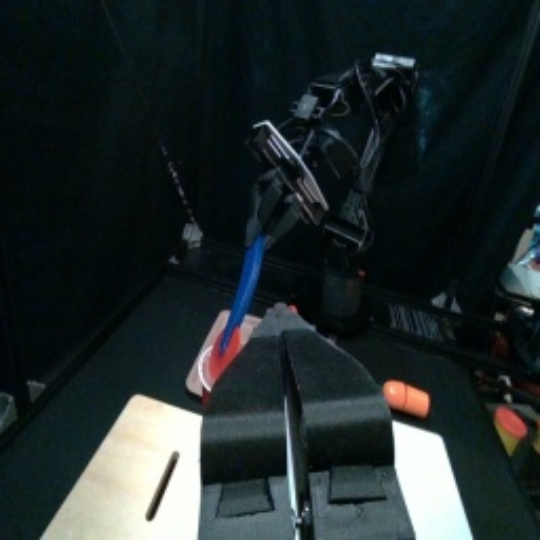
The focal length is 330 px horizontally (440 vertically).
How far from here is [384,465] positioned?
7.1 cm

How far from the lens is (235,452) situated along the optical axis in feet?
0.23

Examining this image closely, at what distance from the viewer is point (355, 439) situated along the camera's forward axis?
7.1cm

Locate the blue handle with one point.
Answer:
(254, 264)
